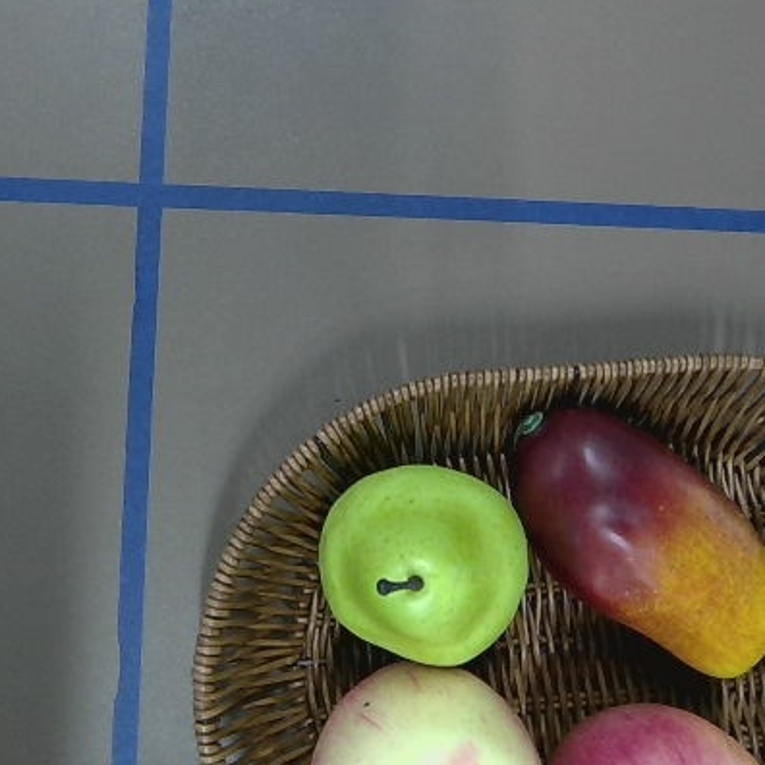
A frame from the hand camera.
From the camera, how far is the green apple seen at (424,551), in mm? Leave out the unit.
301

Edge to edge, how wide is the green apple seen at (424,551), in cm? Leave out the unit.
7.3

